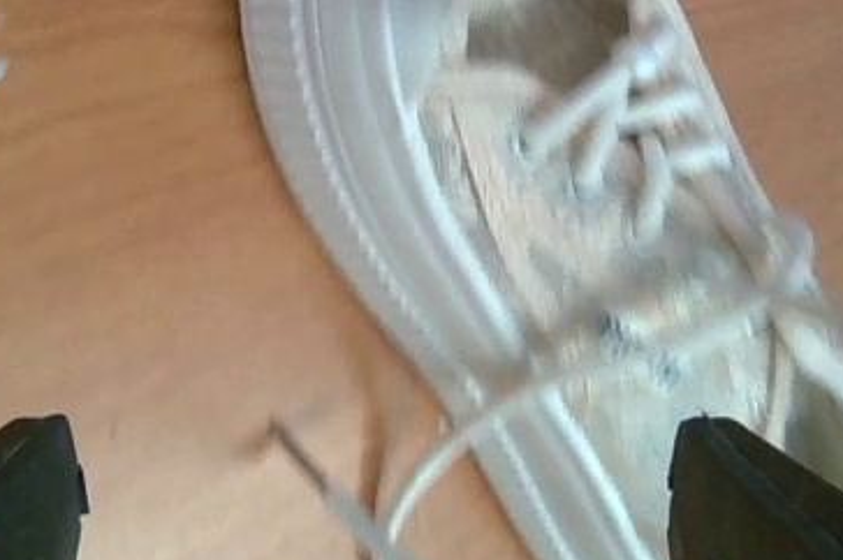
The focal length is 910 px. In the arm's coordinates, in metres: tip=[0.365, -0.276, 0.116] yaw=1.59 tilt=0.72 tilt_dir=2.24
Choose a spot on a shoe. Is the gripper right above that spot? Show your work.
Shoe: pixel (494, 114)
Spot straight below the gripper: (76, 309)
Gap right in the image: about 0.069 m
Gap up in the image: about 0.040 m
Image right, in the arm's axes = (cos(yaw), sin(yaw)) = (cos(1.59), sin(1.59)) = (-0.019, 1.000)
Image up, in the arm's axes = (-sin(yaw), cos(yaw)) = (-1.000, -0.019)
Move = gap right * image right + gap up * image up = 0.069 * (-0.019, 1.000) + 0.040 * (-1.000, -0.019) = (-0.041, 0.068) m
Target = tip + move = (0.365, -0.276) + (-0.041, 0.068) = (0.324, -0.208) m
Length of the move = sqrt((-0.041)^2 + 0.068^2) = 0.079 m
Lined up (within 0.02 m)? 0.079 >= 0.02, so no
